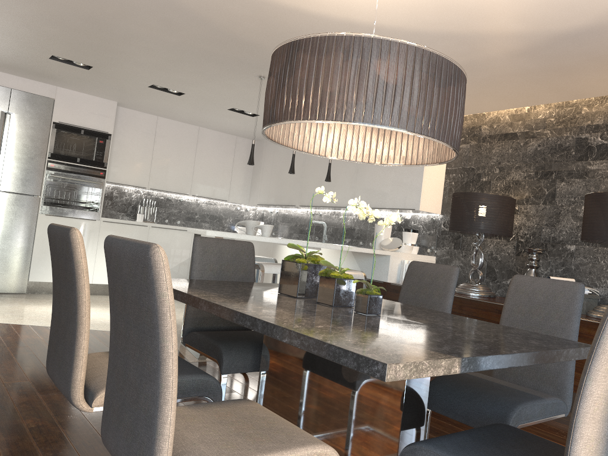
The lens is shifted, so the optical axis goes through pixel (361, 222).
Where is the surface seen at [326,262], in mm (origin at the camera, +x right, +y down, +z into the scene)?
(-141, 160, 2089)

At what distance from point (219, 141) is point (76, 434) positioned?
237 inches

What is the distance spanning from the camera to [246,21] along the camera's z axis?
3704mm

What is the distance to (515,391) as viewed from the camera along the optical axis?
216 centimetres

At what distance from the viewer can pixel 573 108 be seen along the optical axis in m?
4.76

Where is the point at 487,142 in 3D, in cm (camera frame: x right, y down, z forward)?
(131, -83, 542)

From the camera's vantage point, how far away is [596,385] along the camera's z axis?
114 cm

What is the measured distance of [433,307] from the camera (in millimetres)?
2862

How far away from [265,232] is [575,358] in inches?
126

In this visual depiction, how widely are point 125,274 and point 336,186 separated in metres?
5.49

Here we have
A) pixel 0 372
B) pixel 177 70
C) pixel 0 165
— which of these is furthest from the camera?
pixel 0 165

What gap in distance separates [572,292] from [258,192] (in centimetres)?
636

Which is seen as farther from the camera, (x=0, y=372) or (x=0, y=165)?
(x=0, y=165)

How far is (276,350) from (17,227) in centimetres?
527

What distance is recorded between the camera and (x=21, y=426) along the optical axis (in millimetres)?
2418

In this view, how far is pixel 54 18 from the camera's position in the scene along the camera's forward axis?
13.4 ft

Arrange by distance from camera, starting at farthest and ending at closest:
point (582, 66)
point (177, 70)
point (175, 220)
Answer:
1. point (175, 220)
2. point (177, 70)
3. point (582, 66)

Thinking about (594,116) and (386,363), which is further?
(594,116)

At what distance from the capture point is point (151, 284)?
1.09 meters

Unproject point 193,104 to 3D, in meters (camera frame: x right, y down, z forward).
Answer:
(-2.05, -1.44, 6.39)

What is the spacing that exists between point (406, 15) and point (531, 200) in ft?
7.83

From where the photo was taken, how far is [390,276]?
530 cm

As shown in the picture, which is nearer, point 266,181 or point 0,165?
point 0,165
